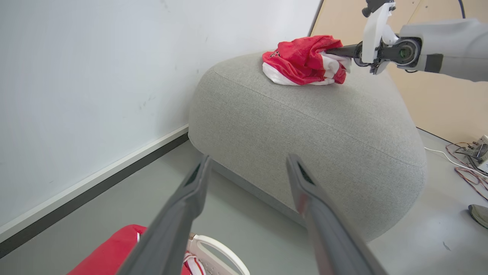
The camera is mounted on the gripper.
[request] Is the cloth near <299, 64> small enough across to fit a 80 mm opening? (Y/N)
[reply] N
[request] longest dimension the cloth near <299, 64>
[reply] roughly 188 mm
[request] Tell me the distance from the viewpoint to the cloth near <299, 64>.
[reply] roughly 397 mm
